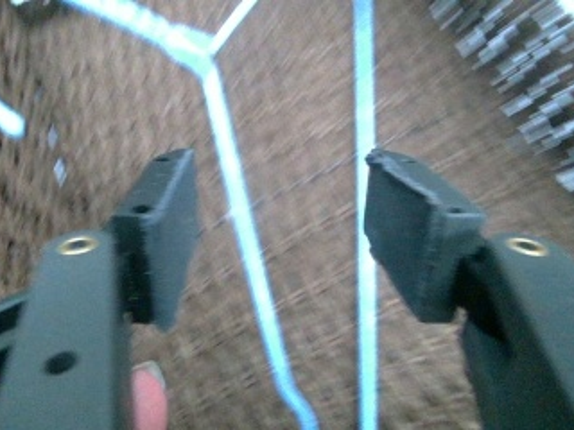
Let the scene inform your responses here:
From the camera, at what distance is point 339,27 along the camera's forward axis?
0.25m

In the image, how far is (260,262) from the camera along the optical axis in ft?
0.64

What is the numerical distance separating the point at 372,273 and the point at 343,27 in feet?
0.51

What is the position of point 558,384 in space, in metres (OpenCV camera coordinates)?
(0.034, 0.021, 0.052)

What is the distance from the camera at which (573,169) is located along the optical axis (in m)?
0.22

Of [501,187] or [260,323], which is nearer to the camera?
[260,323]

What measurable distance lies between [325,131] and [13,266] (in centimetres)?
16.6

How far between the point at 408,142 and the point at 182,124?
128 millimetres

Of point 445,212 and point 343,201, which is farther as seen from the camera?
point 343,201

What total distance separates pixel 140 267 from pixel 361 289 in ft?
0.45

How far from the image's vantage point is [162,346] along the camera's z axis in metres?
0.18

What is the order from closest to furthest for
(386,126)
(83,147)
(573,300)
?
1. (573,300)
2. (83,147)
3. (386,126)

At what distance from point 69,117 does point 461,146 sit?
0.22m

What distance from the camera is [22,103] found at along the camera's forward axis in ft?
0.58

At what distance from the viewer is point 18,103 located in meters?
0.17

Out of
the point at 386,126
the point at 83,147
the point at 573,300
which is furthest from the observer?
the point at 386,126

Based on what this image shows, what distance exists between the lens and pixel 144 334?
6.98 inches

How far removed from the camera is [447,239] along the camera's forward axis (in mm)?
82

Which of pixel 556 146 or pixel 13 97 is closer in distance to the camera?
pixel 13 97

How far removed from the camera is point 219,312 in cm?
18.4

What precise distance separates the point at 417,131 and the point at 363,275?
9.1 cm

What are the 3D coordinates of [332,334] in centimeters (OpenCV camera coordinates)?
(2.1, 5.7, 18.7)

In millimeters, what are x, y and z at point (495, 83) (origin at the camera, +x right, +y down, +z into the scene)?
(121, -77, 237)
